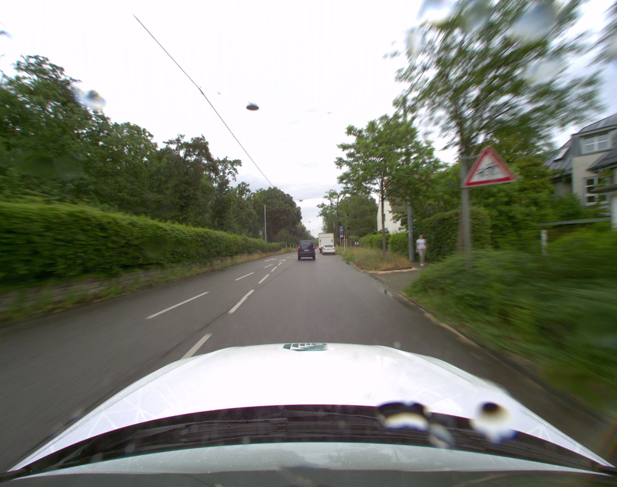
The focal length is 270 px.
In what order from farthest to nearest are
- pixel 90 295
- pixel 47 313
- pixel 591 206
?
pixel 591 206 → pixel 90 295 → pixel 47 313

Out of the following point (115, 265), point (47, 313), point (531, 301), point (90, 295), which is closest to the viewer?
point (531, 301)

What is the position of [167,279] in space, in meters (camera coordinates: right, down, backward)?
(-6.33, 1.57, -11.86)

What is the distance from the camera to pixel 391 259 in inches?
548

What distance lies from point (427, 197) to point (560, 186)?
41.3ft

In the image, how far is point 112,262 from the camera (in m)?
9.07

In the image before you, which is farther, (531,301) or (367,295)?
(367,295)

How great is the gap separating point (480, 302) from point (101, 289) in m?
10.3

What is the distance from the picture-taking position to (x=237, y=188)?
6855 cm

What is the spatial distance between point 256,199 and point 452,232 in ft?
206

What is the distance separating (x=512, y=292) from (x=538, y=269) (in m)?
0.55

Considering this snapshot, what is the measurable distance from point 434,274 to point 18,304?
9.78 m

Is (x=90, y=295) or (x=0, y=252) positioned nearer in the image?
(x=0, y=252)

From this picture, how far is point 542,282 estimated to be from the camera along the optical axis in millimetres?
3708

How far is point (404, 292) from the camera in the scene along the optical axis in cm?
771

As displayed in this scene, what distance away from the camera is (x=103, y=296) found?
8.26 metres

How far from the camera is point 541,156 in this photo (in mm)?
6451

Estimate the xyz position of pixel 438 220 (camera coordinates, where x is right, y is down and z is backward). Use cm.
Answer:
(716, -128, -1503)

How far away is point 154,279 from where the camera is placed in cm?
1112

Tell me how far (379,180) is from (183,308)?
11725mm

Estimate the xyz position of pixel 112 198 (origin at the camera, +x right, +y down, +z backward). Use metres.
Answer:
(-15.35, -3.47, -20.46)

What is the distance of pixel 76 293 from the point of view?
737cm

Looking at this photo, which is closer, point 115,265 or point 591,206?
point 115,265
